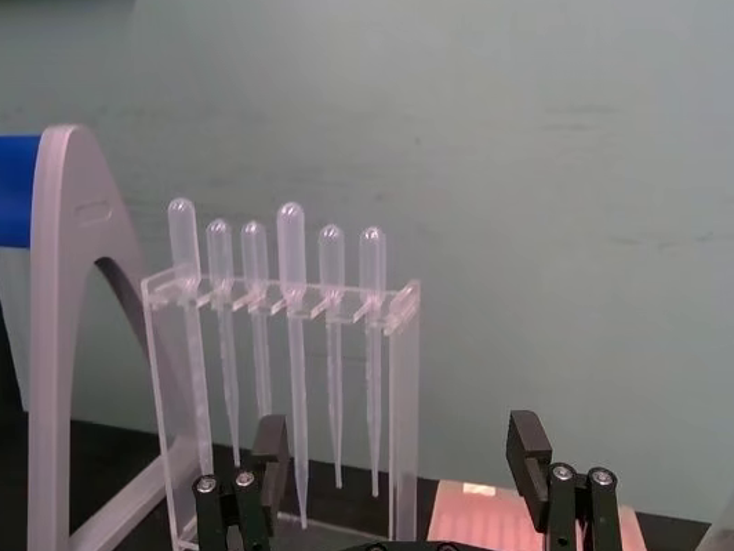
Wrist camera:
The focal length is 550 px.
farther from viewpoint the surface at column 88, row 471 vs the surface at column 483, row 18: The surface at column 483, row 18
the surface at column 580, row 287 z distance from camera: 63.5 centimetres
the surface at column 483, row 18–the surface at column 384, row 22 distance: 11.1 centimetres
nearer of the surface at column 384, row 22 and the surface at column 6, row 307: The surface at column 384, row 22
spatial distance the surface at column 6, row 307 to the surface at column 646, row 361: 94.1 centimetres
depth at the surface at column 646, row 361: 63.6 centimetres
